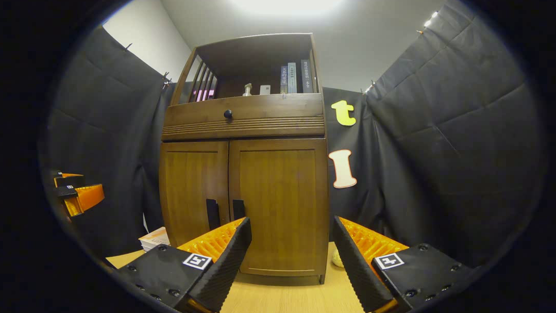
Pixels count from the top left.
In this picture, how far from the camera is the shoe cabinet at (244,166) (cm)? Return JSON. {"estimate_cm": 44.5}
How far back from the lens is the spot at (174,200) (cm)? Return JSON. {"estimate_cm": 45.0}
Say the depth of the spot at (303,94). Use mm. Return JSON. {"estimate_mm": 469}
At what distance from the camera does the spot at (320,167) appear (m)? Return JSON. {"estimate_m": 0.423}
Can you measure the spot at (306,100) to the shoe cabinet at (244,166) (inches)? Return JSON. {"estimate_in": 11.2}
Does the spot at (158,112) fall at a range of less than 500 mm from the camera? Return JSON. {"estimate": false}
